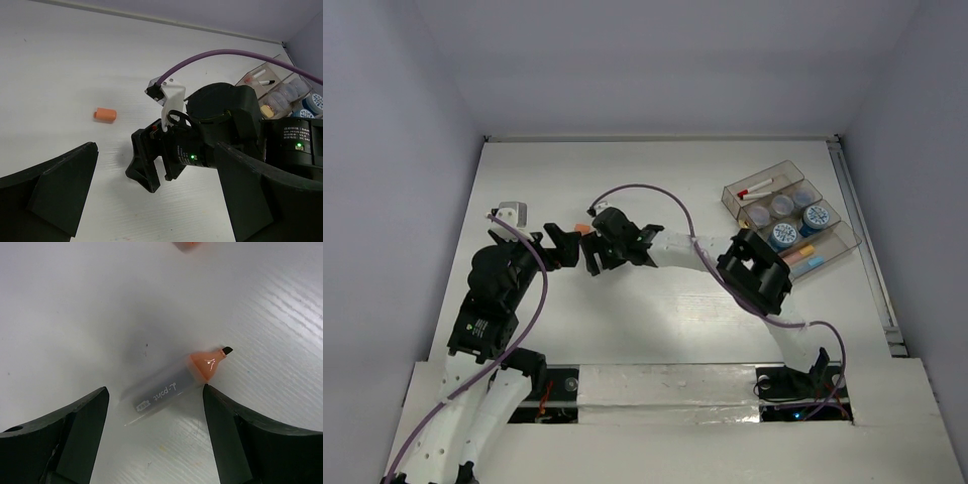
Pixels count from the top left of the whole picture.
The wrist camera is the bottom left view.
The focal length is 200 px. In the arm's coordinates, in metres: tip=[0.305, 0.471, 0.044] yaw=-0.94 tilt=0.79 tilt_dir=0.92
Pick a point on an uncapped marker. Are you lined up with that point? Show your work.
Uncapped marker: at (168, 387)
Spot straight below the gripper: (158, 387)
Error right in the image ≈ 0.008 m
Error up in the image ≈ 0.001 m
Image right, in the arm's axes = (cos(yaw), sin(yaw)) = (cos(-0.94), sin(-0.94)) = (0.590, -0.808)
Image up, in the arm's axes = (-sin(yaw), cos(yaw)) = (0.808, 0.590)
Move = error right × image right + error up × image up = 0.008 × (0.590, -0.808) + 0.001 × (0.808, 0.590) = (0.006, -0.006) m
Goal = tip + move = (0.305, 0.471) + (0.006, -0.006) = (0.311, 0.465) m
Distance to move = √(0.006² + (-0.006)²) = 0.008 m
Lined up (within 0.02 m)? 0.008 < 0.02, so yes
